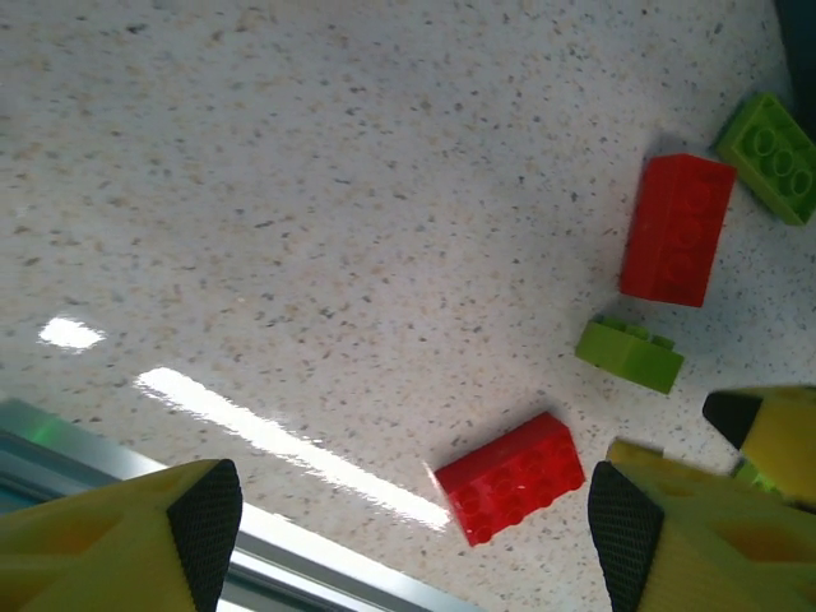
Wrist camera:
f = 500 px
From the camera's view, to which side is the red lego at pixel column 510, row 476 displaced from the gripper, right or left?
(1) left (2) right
(2)
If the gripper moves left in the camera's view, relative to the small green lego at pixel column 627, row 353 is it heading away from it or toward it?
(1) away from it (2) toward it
(1)
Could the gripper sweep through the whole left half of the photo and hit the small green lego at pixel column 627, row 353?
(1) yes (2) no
(2)
